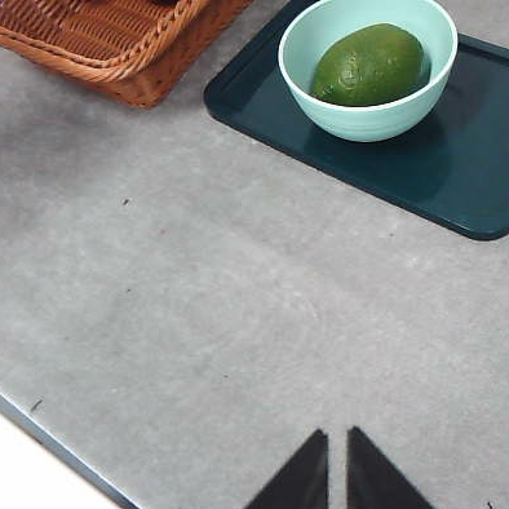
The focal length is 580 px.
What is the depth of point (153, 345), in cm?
37.2
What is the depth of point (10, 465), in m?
0.34
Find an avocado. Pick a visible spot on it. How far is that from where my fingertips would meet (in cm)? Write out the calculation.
Where the fingertips would meet: at (339, 448), depth ≈ 12.3 cm
Avocado: at (368, 65), depth ≈ 38.9 cm
Ahead = object depth - fingertip depth = 38.9 - 12.3 = 26.6 cm
Right of the fingertips ≈ 2.2 cm
Down from the fingertips ≈ -19.1 cm
Distance = √(ahead² + right² + down²) = √(26.6² + 2.2² + (-19.1)²) = 32.8 cm
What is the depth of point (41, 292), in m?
0.40
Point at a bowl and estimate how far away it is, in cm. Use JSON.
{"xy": [355, 119], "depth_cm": 37.7}
